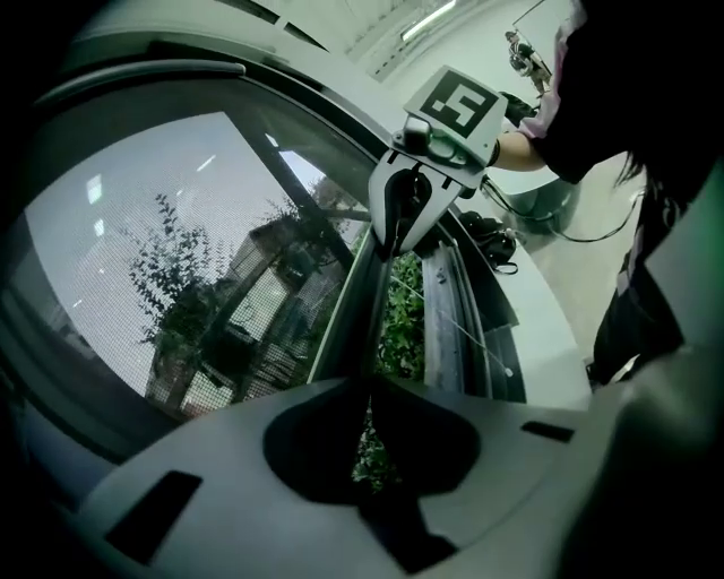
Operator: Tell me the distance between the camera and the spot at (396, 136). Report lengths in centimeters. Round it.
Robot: 14 cm
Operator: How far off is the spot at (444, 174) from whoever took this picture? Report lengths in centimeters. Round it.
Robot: 15 cm
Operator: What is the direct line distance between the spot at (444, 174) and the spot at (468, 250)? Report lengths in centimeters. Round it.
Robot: 46 cm
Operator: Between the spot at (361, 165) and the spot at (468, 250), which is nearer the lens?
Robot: the spot at (361, 165)
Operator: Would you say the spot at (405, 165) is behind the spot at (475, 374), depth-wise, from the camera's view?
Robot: no
